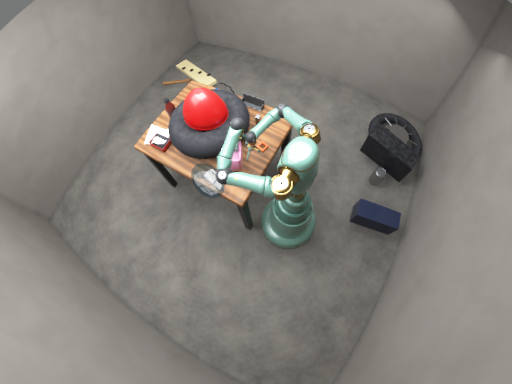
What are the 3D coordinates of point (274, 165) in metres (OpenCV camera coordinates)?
(0.187, -0.268, 2.414)

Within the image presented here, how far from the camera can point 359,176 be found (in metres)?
2.320

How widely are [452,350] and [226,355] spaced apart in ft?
5.673

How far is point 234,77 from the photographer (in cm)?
295.8

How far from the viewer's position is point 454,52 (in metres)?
1.547

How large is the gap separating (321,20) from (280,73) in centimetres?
94.7

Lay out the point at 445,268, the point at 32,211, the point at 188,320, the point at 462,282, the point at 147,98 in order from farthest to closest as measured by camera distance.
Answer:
1. the point at 147,98
2. the point at 32,211
3. the point at 188,320
4. the point at 445,268
5. the point at 462,282

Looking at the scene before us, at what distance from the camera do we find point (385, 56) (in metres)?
2.137

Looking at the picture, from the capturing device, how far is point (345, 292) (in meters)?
1.904

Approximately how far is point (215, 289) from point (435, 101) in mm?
3195

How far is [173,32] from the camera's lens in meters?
2.826

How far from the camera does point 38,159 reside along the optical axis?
1893mm

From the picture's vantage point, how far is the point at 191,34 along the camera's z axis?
3.160 m

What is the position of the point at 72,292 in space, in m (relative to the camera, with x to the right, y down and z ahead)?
(-1.443, 0.790, 1.384)

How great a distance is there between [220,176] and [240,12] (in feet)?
8.982

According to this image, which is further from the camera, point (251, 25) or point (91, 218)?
point (251, 25)

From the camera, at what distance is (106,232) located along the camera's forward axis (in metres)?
2.226

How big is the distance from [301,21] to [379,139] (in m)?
1.665

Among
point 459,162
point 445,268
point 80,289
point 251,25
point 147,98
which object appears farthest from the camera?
point 147,98

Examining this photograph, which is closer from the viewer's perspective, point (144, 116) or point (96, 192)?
point (96, 192)

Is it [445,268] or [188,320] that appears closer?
[445,268]

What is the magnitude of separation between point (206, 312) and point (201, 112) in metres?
1.635

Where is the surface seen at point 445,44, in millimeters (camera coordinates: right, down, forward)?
(1906, -1484, 1551)
